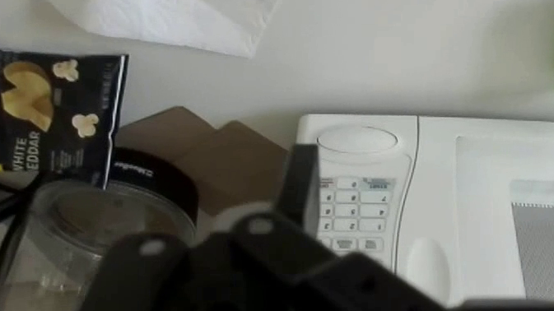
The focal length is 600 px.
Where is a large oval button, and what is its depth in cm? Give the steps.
Pixel: (351, 138)
Edges: (318, 139), (397, 139)
Apparent size = 397 − 318 = 79 px
Physical size ≈ 6.3 cm
Depth = focal length × physical size ÷ apparent size = 600 × 6.3 ÷ 79 = 47.8 cm
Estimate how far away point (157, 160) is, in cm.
58.1
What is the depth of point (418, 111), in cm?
52.2
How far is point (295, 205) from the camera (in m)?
0.126
